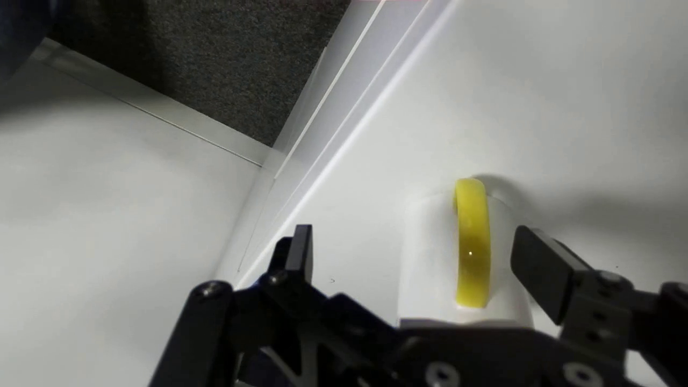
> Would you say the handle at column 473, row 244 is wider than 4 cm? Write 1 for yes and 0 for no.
0
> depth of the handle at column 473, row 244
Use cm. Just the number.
18.3
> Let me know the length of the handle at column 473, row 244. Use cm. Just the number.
7.3
